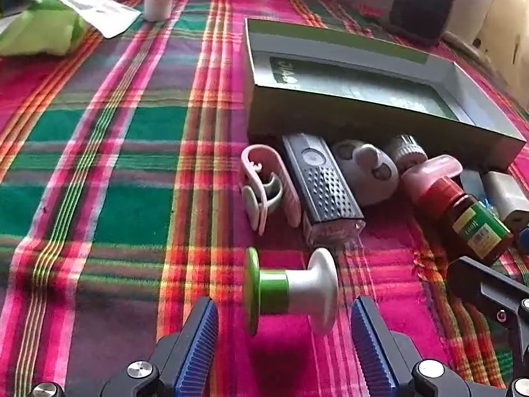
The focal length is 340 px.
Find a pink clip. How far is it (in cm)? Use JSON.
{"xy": [258, 159], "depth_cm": 17.2}
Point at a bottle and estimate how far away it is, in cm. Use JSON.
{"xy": [470, 227], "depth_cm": 15.8}
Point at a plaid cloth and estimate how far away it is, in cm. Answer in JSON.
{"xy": [53, 224], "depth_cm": 13.9}
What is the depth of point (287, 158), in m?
0.170
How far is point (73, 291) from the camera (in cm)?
11.9
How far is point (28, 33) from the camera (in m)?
0.210
